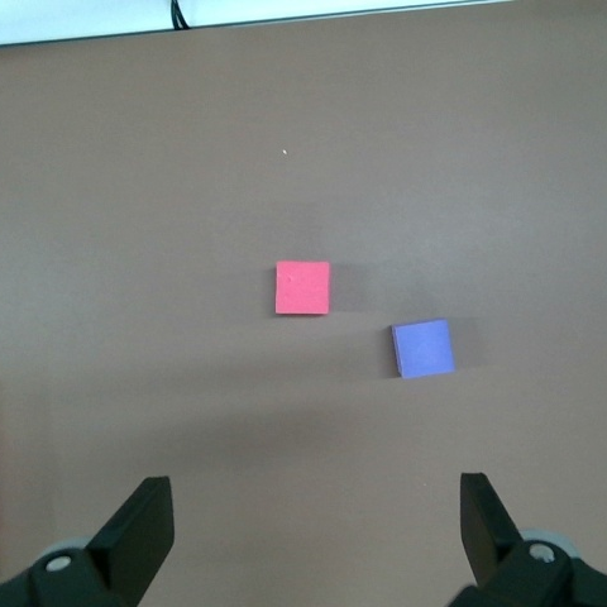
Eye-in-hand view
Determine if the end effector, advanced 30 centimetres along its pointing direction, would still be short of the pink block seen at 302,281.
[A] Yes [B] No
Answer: A
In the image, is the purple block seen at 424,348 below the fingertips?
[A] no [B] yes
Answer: A
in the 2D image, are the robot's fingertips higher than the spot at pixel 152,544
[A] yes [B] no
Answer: A
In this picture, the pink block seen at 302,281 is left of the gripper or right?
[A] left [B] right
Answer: A
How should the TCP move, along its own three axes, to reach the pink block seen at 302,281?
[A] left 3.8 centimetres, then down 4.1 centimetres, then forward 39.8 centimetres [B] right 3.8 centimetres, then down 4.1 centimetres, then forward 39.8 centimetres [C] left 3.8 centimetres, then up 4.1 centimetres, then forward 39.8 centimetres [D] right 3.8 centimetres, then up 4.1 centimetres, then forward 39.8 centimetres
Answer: C
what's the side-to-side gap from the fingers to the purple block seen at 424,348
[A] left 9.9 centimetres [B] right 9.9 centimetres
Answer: B
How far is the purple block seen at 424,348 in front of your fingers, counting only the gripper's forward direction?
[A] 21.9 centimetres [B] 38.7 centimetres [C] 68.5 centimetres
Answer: B
